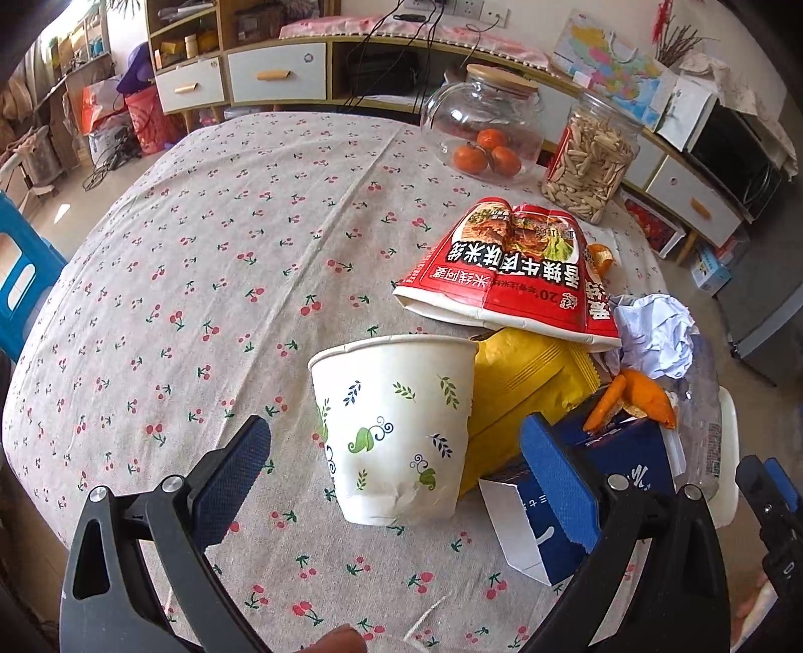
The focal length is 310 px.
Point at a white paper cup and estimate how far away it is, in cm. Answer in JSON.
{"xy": [396, 433], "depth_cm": 11.7}
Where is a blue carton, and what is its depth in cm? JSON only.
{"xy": [621, 450], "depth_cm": 11.9}
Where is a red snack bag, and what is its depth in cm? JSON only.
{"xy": [507, 271], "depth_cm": 16.3}
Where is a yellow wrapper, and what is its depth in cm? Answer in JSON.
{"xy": [522, 388], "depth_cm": 15.3}
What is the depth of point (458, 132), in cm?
28.4
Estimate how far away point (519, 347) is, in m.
0.16
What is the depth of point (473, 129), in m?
0.28
